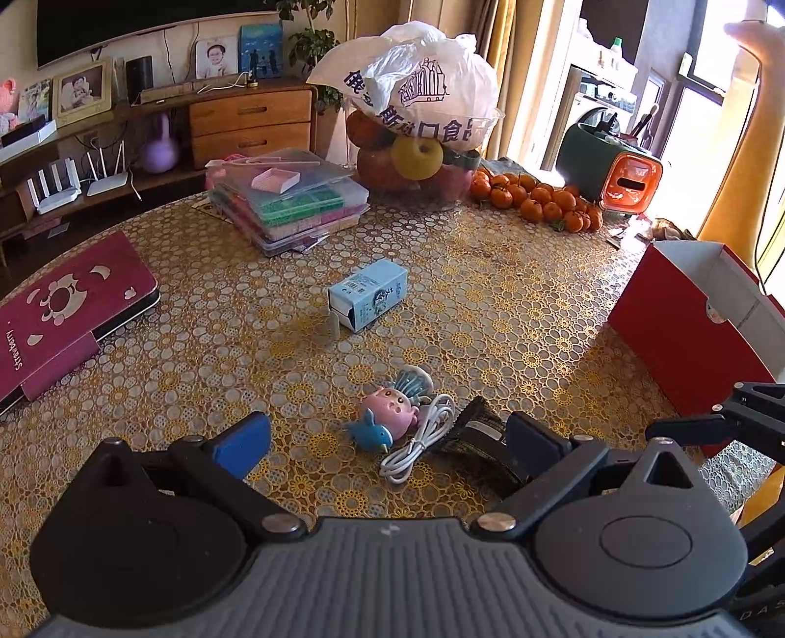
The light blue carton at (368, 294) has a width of four centimetres.
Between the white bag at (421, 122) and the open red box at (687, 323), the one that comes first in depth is the open red box.
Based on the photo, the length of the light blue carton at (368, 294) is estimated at eight centimetres.
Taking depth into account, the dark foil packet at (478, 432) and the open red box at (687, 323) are twenty-four centimetres apart.
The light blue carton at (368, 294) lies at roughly thirty centimetres from the camera.
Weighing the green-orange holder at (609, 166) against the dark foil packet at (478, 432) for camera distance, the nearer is the dark foil packet.
